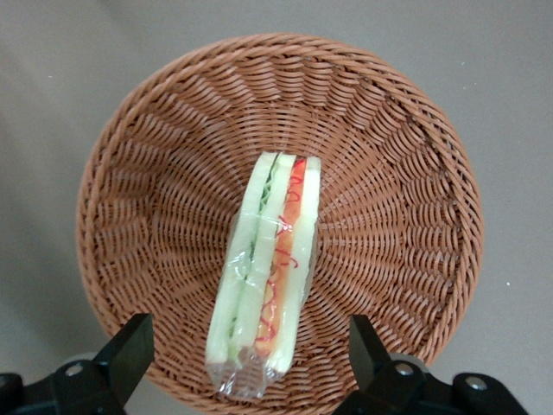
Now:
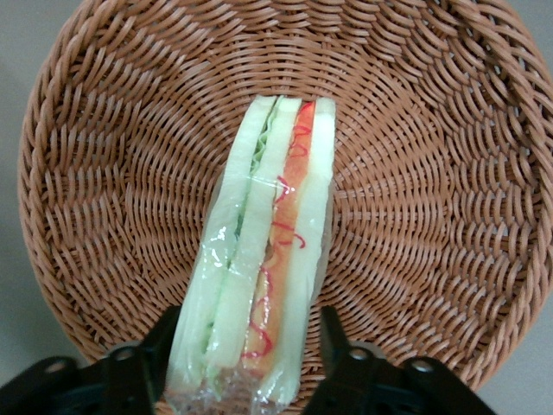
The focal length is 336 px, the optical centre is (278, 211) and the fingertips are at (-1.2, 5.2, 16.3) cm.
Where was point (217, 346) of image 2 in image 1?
[240, 332]
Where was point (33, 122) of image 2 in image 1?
[94, 166]
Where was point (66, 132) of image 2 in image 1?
[116, 173]
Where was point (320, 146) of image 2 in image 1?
[309, 194]
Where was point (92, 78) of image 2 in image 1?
[139, 134]
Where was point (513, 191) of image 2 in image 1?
[446, 229]
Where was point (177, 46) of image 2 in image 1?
[203, 110]
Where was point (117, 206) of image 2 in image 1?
[146, 228]
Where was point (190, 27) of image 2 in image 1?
[214, 98]
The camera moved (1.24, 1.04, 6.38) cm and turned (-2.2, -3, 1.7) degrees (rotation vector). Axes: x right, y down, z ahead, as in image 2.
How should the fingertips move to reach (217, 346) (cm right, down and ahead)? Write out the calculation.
Match in image 1: (240, 332)
Lens distortion: small
Without the rotation = (240, 332) rotated by (2.2, 3, -1.7) degrees = (261, 318)
Parallax in x = 261 - 217 = 44 px
Pixels from centre = 261 - 278 = -17 px
Depth = (focal length · move right - pixels from centre · move ahead) / parallax = (336 · 1.24 - (-17) · 6.38) / 44 = (416.64 - (-108.46)) / 44 = 525.1 / 44 = 11.9 cm
Right of the camera = (x - centre x) · depth / focal length = (217 - 278) · 11.9 / 336 = -2.2 cm
Down from the camera = (y - centre y) · depth / focal length = (346 - 211) · 11.9 / 336 = 4.8 cm
From the fingertips = (right, down, depth) - fingertips = (-2.2, 4.8, 11.9) - (-1.2, 5.2, 16.3) = (-1.0, -0.4, -4.4) cm
Would the fingertips close on that exact spot? maybe
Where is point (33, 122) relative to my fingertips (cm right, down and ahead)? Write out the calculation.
Match in image 1: (94, 166)
Lens distortion: small
Without the rotation = (94, 166) rotated by (2.2, 3, -1.7) degrees = (114, 159)
Parallax in x = 114 - 33 = 81 px
Pixels from centre = 114 - 278 = -164 px
Depth = (focal length · move right - pixels from centre · move ahead) / parallax = (336 · 1.24 - (-164) · 6.38) / 81 = (416.64 - (-1046.32)) / 81 = 1462.96 / 81 = 18.1 cm
Right of the camera ≈ -13.4 cm
Down from the camera ≈ -4.9 cm
From the fingertips = (right, down, depth) - fingertips = (-13.4, -4.9, 18.1) - (-1.2, 5.2, 16.3) = (-12.2, -10.1, 1.8) cm
Would the fingertips close on that exact spot? no
